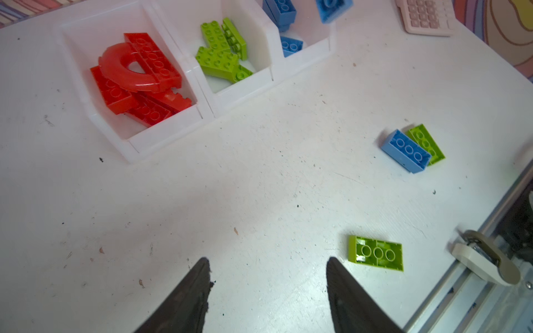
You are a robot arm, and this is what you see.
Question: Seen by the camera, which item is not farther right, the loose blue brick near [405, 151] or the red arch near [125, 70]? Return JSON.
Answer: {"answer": "the red arch"}

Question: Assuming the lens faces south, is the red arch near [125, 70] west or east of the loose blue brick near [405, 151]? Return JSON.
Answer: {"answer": "east"}

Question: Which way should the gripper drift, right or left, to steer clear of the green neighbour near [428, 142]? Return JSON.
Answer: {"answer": "left"}

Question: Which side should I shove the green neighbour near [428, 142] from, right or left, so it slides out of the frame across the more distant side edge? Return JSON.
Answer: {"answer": "right"}

